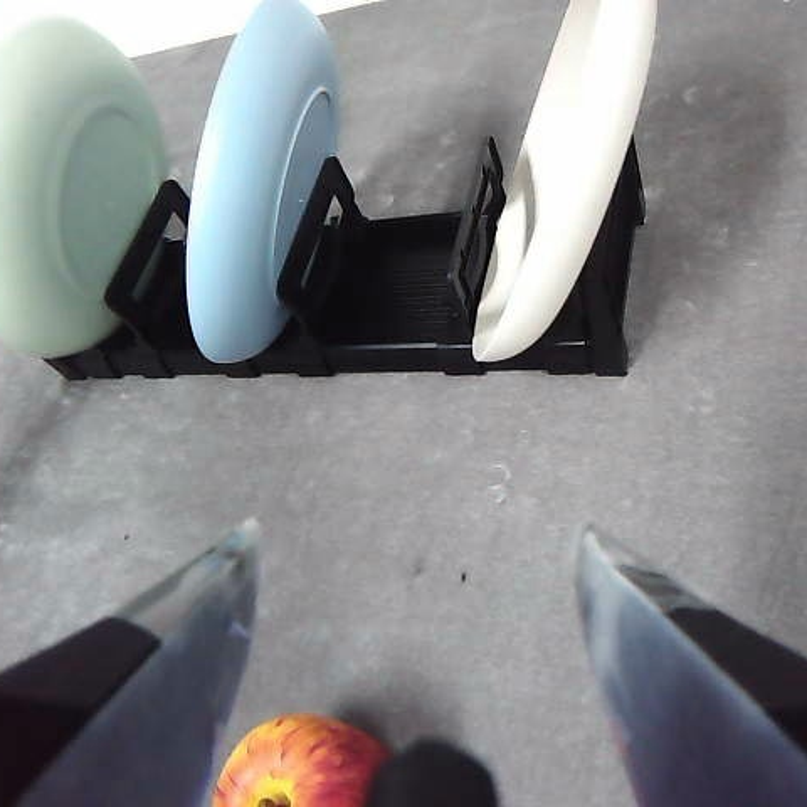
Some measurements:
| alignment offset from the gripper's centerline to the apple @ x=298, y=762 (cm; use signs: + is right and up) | -4.5, -15.7 |
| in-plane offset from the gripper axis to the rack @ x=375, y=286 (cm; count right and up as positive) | -2.8, -3.6 |
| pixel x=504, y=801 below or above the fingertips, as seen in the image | below |
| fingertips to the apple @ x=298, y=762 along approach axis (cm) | 10.1 |
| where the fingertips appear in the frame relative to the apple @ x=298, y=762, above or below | above |
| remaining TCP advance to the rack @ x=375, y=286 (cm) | 37.2 |
